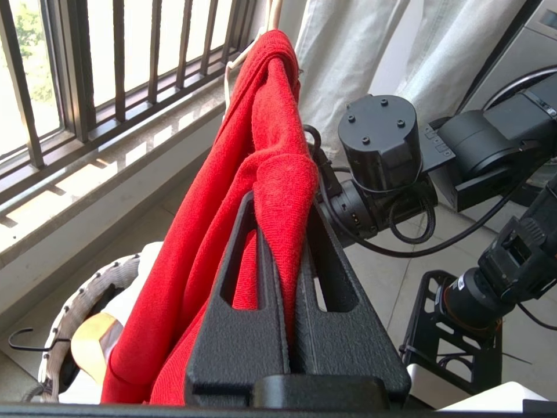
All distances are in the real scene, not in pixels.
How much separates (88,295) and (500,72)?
1.360 metres

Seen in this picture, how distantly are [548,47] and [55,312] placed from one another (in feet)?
5.214

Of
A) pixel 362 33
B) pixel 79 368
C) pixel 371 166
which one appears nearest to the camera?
pixel 371 166

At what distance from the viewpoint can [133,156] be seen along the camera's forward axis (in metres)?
1.000

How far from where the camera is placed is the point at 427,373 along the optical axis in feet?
2.003

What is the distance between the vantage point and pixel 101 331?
0.619 m

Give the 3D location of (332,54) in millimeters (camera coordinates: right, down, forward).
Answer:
(120, -344, 857)

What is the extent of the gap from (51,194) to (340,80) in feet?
2.349

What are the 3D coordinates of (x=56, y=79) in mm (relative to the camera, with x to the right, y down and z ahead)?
(-505, -296, 818)

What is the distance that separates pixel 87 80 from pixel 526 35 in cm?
123.6

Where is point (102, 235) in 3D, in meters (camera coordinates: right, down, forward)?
(-0.495, 0.074, 1.023)

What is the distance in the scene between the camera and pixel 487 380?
0.639m

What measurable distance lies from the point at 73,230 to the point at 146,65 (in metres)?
0.499

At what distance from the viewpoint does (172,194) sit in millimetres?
1295

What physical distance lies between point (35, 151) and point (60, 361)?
1.471 ft

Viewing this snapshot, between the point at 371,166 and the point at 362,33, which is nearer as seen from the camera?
the point at 371,166

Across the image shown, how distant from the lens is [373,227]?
1.293 ft

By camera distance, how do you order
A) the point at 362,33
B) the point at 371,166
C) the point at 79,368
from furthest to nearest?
the point at 362,33 → the point at 79,368 → the point at 371,166

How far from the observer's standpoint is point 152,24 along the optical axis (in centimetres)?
91.8

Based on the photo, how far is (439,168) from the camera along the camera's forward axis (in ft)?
1.206

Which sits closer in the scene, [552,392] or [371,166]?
[371,166]

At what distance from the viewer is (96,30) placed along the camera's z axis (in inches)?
32.69

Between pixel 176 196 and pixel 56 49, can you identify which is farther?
pixel 176 196
